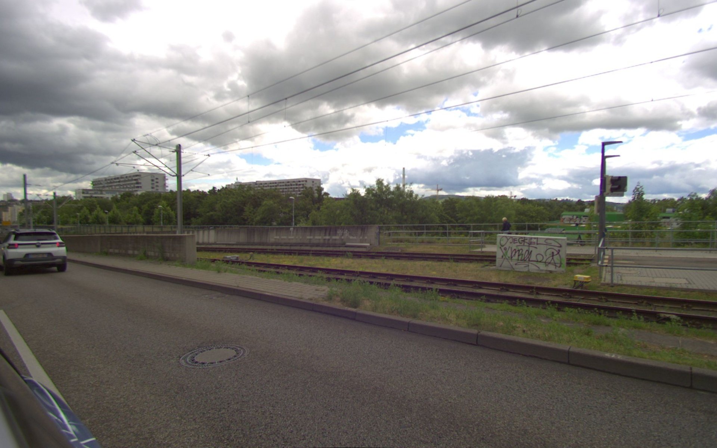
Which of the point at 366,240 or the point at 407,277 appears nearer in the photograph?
the point at 407,277

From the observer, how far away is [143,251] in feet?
53.8

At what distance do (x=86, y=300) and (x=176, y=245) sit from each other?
647 centimetres

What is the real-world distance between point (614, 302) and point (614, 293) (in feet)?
1.89

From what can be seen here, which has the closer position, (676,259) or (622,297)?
(622,297)

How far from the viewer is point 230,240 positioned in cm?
3234

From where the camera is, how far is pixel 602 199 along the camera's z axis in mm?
12503

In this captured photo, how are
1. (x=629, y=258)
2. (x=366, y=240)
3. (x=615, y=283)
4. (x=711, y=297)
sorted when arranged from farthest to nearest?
(x=366, y=240) > (x=629, y=258) > (x=615, y=283) > (x=711, y=297)

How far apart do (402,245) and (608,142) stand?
43.1 feet

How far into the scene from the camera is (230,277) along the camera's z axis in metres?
10.0

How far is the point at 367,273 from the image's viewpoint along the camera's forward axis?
14.3 metres

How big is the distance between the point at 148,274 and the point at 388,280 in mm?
7659

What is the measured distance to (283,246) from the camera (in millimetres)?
26882

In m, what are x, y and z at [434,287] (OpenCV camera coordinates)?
(2.44, 1.88, 11.10)

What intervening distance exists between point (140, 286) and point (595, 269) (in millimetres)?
13822

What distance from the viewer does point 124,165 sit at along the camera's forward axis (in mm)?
23730

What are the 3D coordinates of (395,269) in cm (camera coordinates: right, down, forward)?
(167, 179, 1465)

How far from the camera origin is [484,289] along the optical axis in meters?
10.3

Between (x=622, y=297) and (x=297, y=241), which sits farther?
(x=297, y=241)

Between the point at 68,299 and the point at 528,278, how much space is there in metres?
12.4

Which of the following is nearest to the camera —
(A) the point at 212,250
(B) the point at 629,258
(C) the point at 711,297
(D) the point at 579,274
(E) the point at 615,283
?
(C) the point at 711,297

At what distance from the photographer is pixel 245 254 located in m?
25.0

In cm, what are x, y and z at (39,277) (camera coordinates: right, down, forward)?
(-1037, 178, 1234)
